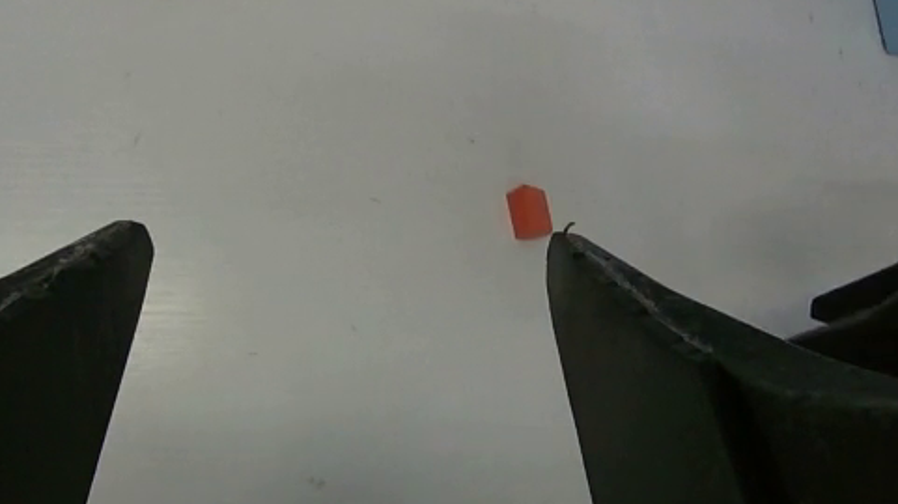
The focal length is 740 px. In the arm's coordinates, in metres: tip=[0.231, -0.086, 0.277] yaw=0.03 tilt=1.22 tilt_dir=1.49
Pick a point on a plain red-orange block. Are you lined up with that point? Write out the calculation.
Plain red-orange block: pixel (525, 200)
Where the gripper would land if lowered vertically: (221, 343)
Offset right in the image: about 0.180 m
Offset up in the image: about 0.091 m
Image right, in the arm's axes = (cos(yaw), sin(yaw)) = (cos(0.03), sin(0.03)) = (1.000, 0.030)
Image up, in the arm's axes = (-sin(yaw), cos(yaw)) = (-0.030, 1.000)
Move = offset right * image right + offset up * image up = 0.180 * (1.000, 0.030) + 0.091 * (-0.030, 1.000) = (0.177, 0.096) m
New position = tip + move = (0.231, -0.086) + (0.177, 0.096) = (0.408, 0.010) m
Distance to move = sqrt(0.177^2 + 0.096^2) = 0.201 m
Lined up (within 0.02 m)? 0.201 >= 0.02, so no
